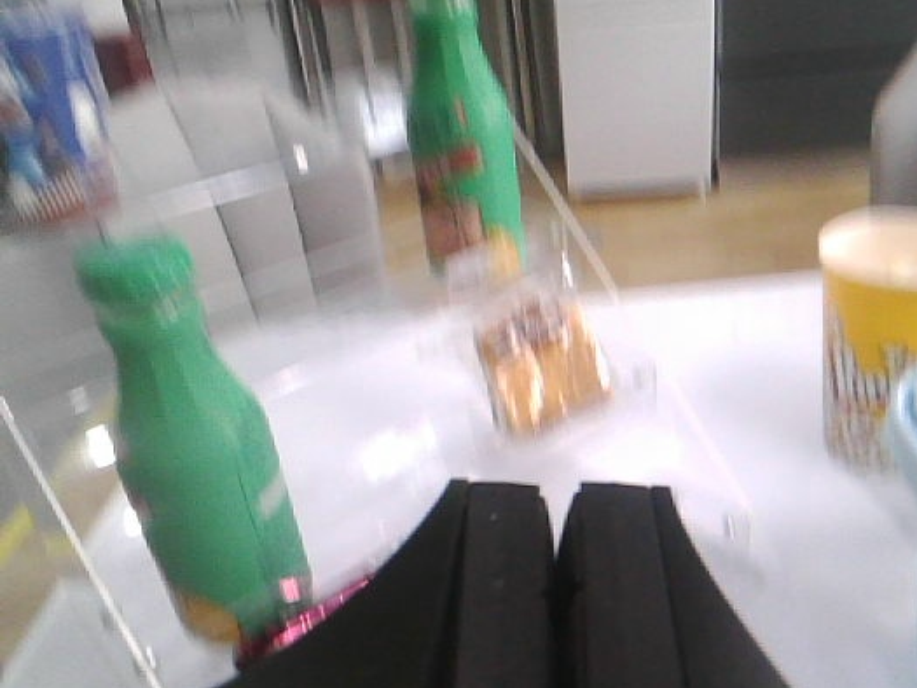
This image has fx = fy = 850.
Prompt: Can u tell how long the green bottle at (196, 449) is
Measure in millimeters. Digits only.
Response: 190

